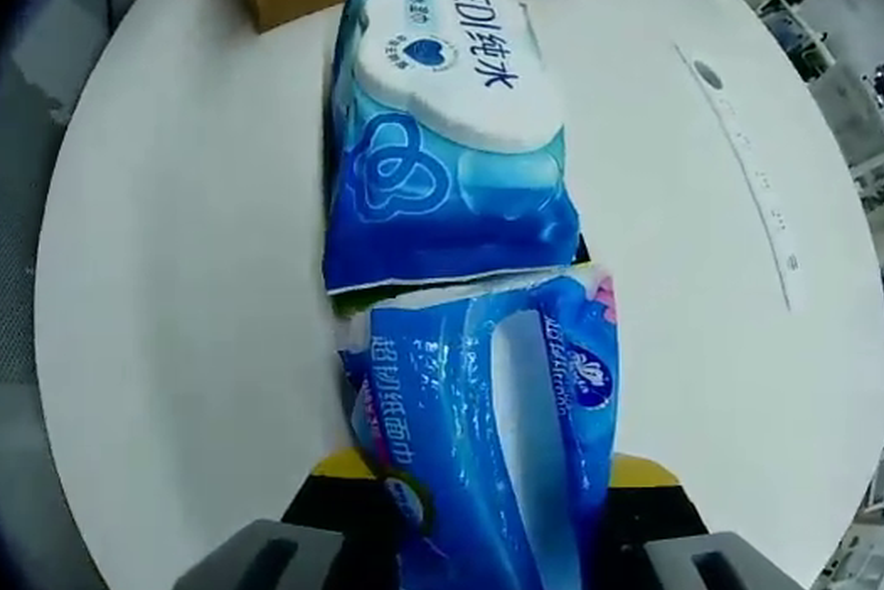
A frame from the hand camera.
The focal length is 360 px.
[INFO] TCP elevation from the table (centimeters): 2.2
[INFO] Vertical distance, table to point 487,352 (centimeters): 6.9
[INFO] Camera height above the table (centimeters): 14.9
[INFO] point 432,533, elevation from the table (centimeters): 7.4
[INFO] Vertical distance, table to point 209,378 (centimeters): 0.0
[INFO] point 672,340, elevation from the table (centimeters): 0.0
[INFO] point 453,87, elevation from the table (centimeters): 6.8
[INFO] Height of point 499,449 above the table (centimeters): 7.4
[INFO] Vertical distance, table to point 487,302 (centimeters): 6.7
